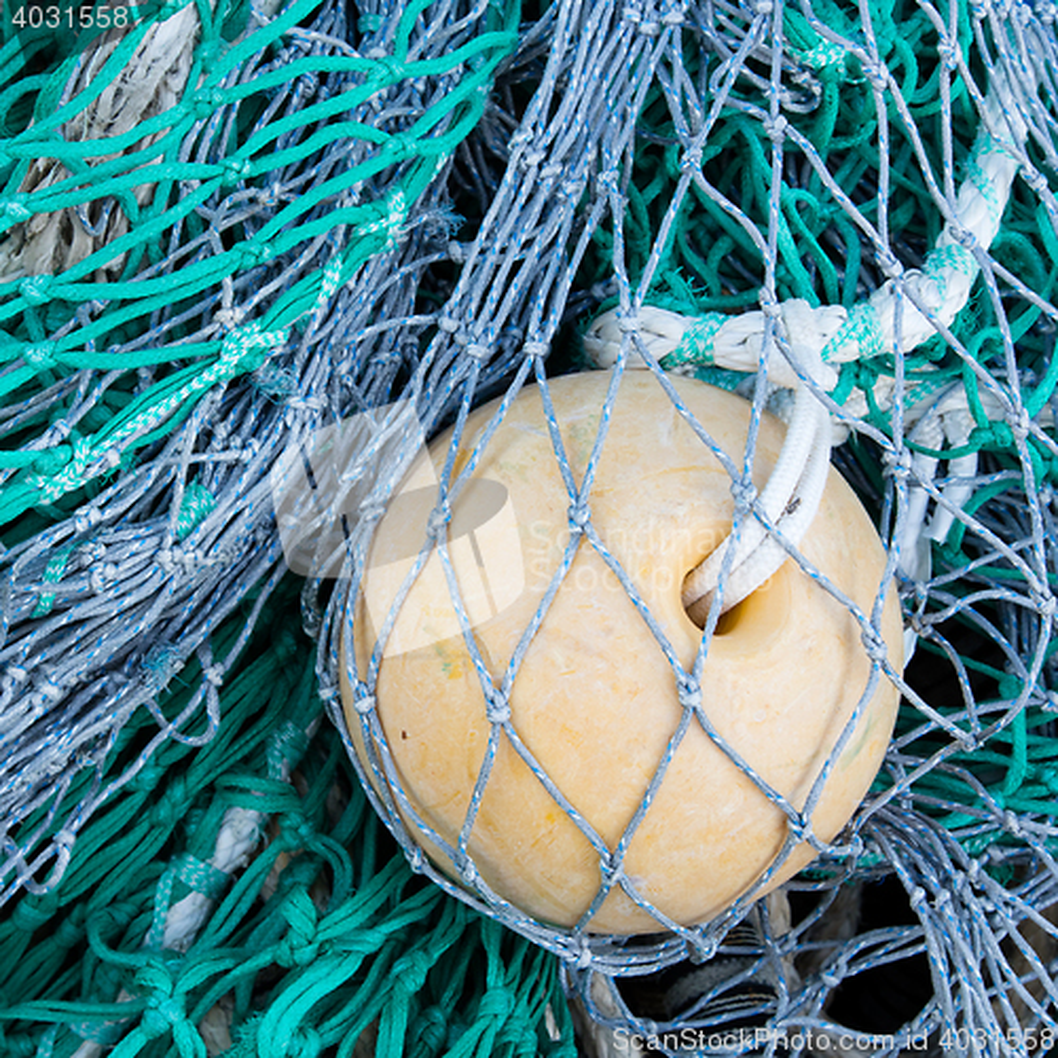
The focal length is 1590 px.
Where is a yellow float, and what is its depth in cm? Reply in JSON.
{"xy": [623, 661], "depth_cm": 54.9}
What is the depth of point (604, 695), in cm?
54.8
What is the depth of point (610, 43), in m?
0.612
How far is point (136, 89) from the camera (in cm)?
56.7
